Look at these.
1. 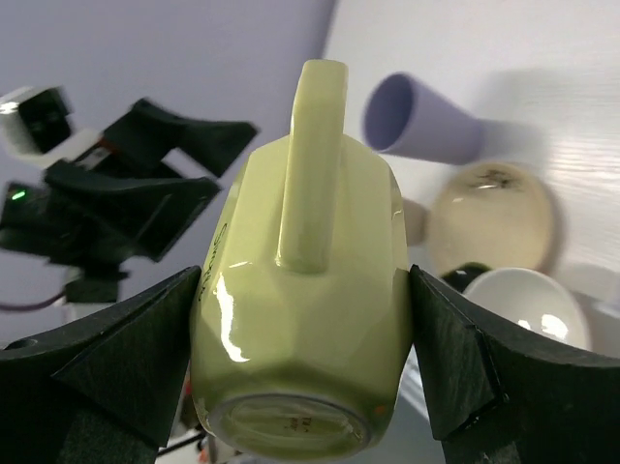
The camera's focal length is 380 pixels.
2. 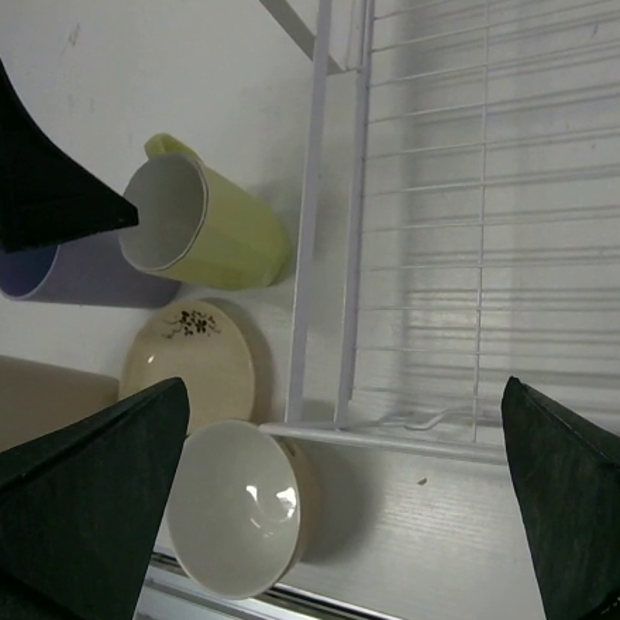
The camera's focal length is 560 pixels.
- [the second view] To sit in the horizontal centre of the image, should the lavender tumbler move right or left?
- right
